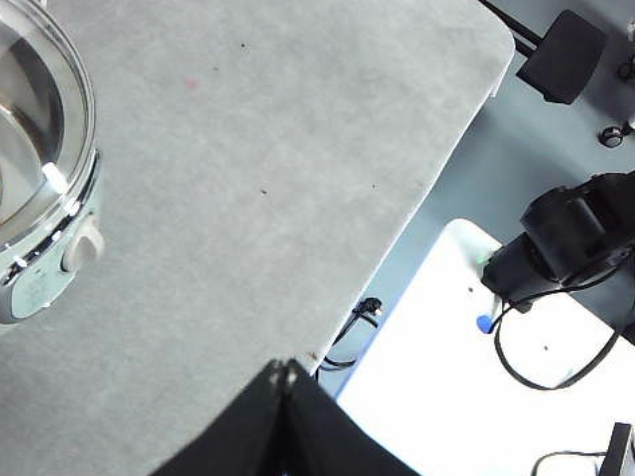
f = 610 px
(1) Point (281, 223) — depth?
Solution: It's about 22 in away.
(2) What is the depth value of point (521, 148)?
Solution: I'd say 85 in.
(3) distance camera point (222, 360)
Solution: Around 19 in.
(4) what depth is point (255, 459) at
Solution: 3 in, roughly.
